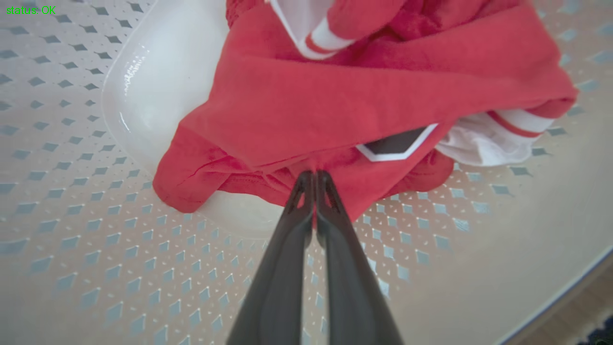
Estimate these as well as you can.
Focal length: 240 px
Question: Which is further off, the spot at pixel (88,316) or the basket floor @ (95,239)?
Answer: The basket floor @ (95,239) is farther.

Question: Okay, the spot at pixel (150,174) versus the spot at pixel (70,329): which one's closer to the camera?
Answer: I'd say the spot at pixel (70,329).

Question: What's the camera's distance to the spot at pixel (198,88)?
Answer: It's roughly 15.8 centimeters from the lens.

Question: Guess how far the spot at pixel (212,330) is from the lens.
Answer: The depth is 13.3 centimeters.

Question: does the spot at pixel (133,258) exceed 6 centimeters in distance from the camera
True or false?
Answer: true

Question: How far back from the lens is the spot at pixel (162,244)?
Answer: That's 15.5 centimeters.

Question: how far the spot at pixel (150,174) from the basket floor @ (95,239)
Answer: Around 5.9 centimeters, point to point.

